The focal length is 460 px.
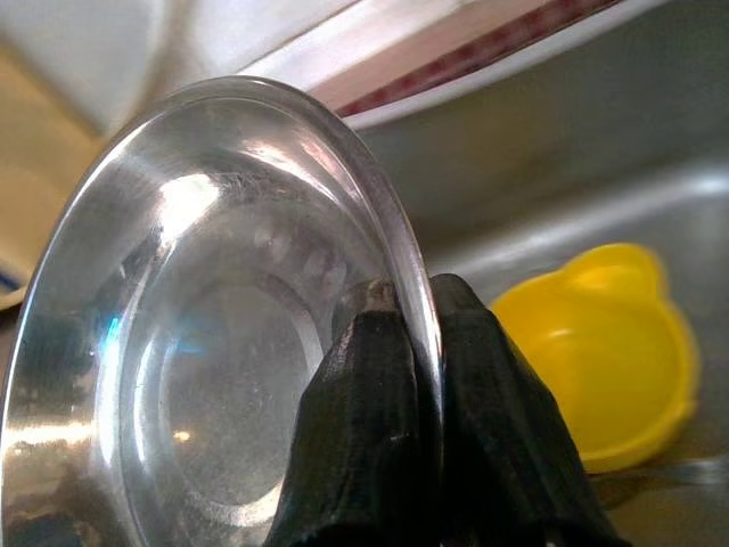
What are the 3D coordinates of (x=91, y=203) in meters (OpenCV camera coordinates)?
(-0.096, -0.022, 0.161)

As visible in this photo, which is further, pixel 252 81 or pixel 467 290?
pixel 252 81

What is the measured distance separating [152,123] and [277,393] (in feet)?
0.298

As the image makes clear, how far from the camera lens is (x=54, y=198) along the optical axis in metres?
0.307

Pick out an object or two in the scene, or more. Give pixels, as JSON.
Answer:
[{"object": "small cup", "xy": [615, 354]}]

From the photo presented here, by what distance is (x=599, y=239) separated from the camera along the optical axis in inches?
12.28

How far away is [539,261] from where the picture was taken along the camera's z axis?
1.060ft

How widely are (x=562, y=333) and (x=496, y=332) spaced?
218 mm

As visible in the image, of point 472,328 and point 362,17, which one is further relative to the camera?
point 362,17

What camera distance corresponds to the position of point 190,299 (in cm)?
15.9

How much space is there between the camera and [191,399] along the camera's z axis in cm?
15.0

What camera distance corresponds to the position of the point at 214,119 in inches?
5.04

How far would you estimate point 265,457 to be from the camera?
12.7cm

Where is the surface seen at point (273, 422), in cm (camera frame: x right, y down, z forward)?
(-2.5, 4.3, 12.6)

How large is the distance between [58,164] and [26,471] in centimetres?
24.3

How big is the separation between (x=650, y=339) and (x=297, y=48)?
0.972 feet

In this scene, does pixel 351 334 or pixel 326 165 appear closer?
pixel 351 334

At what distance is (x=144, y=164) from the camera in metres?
0.153
